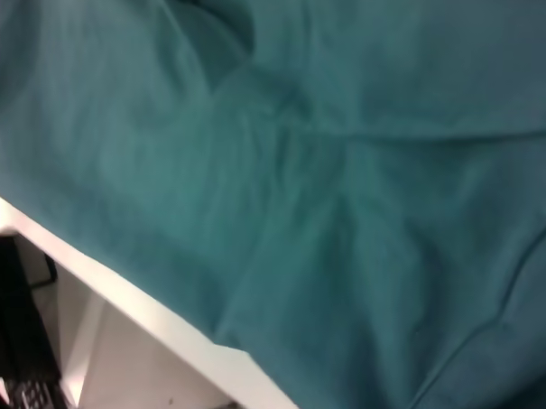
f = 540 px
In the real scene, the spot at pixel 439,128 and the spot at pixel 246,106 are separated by 10 cm, point to point.
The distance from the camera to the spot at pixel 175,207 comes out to 31 cm.
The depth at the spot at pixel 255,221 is 28 cm.
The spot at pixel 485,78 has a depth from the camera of 21 cm.
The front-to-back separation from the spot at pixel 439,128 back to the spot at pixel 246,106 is 6 cm.
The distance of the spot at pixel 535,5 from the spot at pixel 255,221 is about 15 cm.
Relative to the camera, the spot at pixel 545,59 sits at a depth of 20 cm.
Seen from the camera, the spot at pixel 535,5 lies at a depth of 20 cm.
